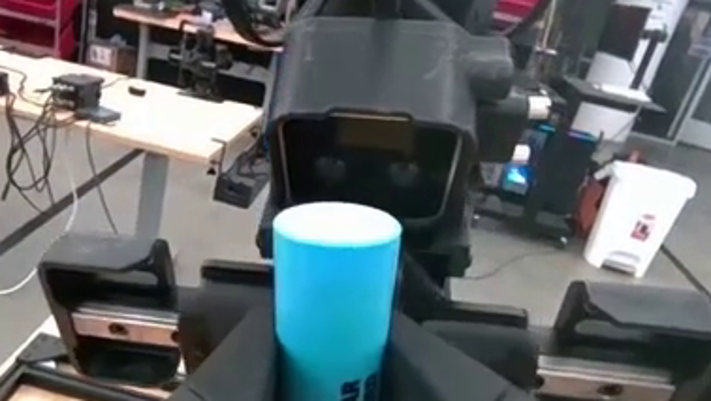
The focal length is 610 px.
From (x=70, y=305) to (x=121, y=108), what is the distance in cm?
209.2

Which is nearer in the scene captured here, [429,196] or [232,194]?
[429,196]

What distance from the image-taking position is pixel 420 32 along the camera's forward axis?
0.511ft

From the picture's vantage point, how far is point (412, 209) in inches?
6.78

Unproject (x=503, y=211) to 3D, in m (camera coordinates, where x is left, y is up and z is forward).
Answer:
(-0.995, -0.085, 4.363)

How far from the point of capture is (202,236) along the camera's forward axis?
3.05m

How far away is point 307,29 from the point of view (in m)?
0.16

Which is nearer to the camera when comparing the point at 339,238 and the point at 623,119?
the point at 339,238

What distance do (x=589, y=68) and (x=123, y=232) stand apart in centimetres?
306.5

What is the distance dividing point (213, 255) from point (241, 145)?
858mm

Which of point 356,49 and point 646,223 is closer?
point 356,49

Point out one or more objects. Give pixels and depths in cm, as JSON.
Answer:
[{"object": "light-blue marker", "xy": [328, 362], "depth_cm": 8.8}]

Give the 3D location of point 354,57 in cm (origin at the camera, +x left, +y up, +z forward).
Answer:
(0.1, 3.5, 15.2)

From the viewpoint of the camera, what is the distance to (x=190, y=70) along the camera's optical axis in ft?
8.68

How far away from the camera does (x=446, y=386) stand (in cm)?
7.6

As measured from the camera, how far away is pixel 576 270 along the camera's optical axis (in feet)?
12.90

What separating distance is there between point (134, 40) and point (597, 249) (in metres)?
3.68

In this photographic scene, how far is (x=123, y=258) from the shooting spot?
0.16 m
